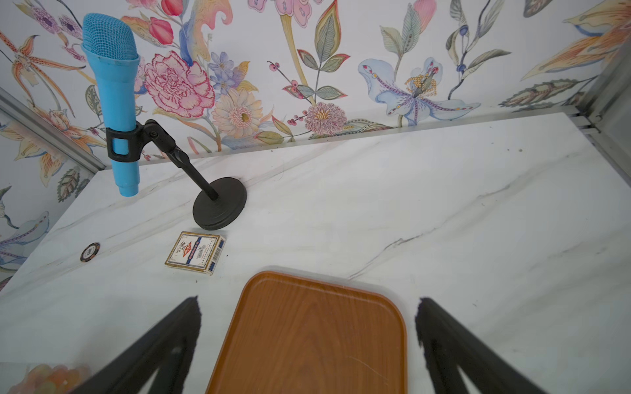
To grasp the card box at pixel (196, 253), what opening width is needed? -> 0.059 m.
